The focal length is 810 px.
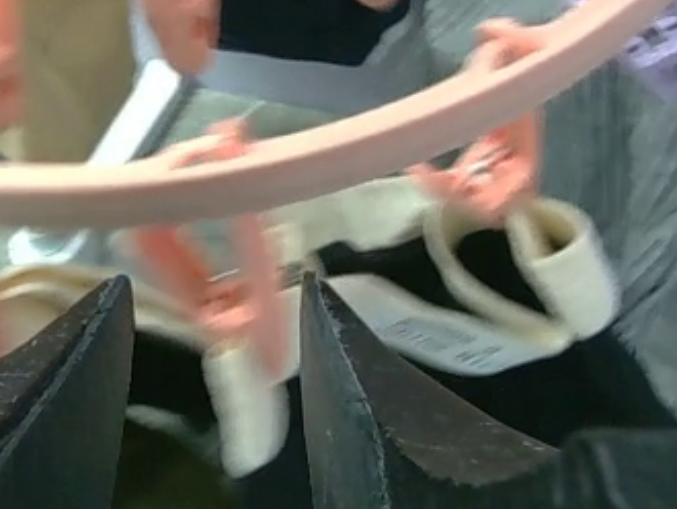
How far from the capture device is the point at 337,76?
23.04 inches

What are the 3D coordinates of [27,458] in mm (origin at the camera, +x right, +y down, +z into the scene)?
(-31, 20, 78)

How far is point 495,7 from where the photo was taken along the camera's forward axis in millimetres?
392

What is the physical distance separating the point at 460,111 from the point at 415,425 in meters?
0.083

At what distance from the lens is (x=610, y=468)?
0.035 meters

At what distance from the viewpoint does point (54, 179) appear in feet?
0.466

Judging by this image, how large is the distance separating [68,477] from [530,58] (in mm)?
108

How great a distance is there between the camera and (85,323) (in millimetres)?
115

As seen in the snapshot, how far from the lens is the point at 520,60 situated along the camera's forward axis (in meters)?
0.153

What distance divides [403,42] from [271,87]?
165mm

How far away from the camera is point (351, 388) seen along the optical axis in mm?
95

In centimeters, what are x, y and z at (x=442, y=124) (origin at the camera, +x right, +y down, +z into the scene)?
(1.9, -2.5, 15.3)

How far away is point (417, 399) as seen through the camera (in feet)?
0.302

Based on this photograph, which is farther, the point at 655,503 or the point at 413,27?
the point at 413,27

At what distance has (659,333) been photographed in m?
0.508

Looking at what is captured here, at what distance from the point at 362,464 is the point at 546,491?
3.9 cm

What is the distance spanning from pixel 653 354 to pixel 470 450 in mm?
460

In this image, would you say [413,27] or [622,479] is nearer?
[622,479]

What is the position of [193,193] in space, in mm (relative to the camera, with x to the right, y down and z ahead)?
(-27, -11, 146)
